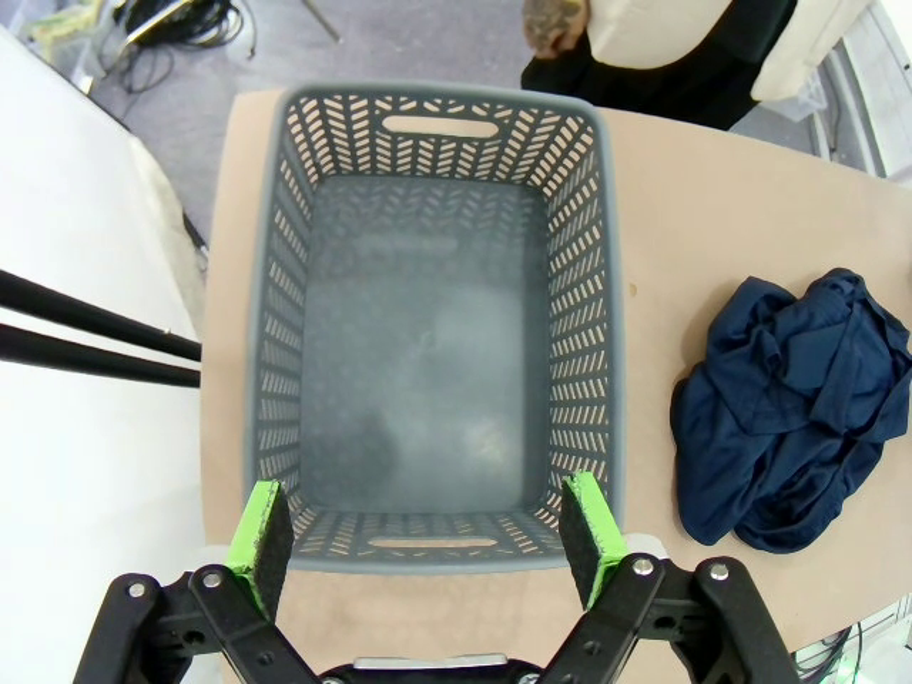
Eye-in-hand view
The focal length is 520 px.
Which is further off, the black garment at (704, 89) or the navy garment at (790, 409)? black garment
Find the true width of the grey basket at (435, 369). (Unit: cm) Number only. 22.3
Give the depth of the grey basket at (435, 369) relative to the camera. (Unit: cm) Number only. 41.5
